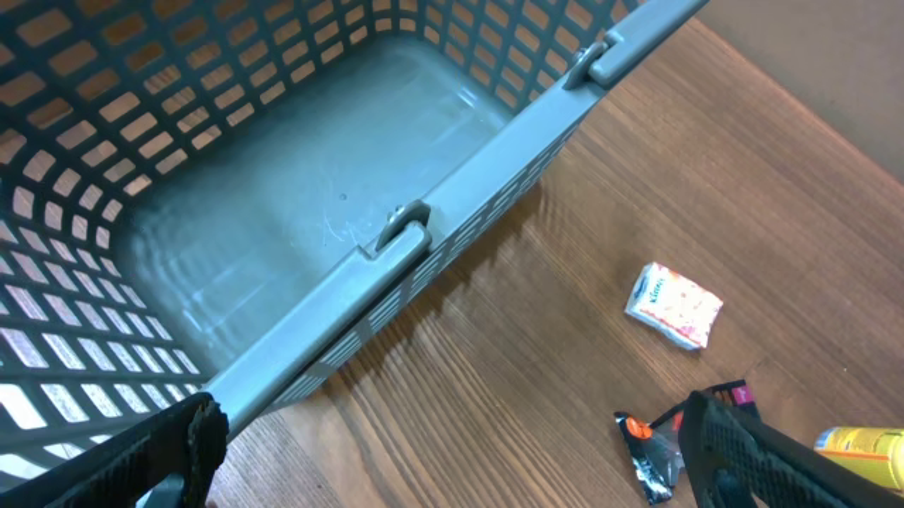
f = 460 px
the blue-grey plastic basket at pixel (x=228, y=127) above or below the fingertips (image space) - above
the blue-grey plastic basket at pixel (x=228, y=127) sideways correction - left by 20 cm
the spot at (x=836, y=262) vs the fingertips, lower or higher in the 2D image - higher
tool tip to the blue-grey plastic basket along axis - 35 cm
